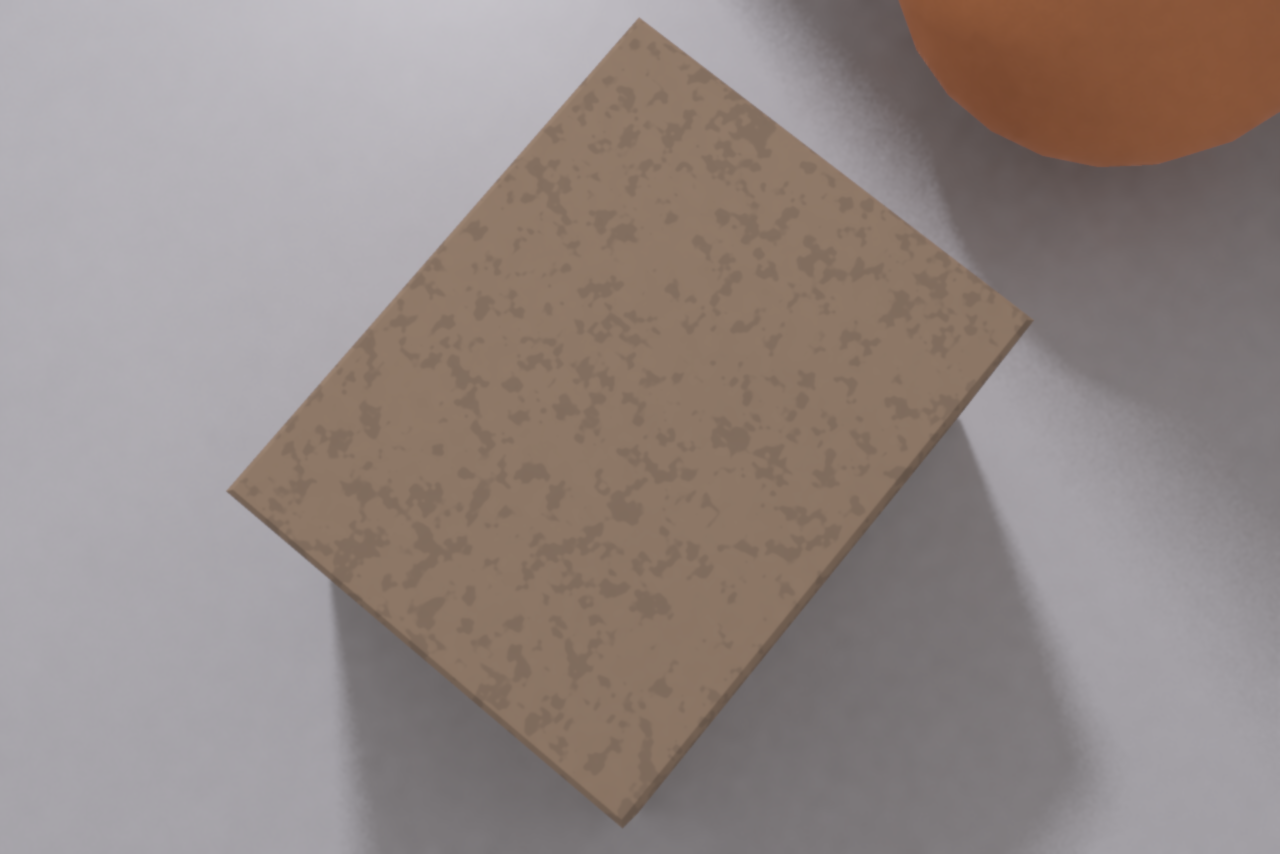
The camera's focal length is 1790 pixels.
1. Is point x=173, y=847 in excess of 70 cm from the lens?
No
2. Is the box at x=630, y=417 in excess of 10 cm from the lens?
Yes
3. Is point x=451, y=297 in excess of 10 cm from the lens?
Yes
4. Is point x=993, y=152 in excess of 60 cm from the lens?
No
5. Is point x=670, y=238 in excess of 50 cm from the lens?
No
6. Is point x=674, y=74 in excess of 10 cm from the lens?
Yes
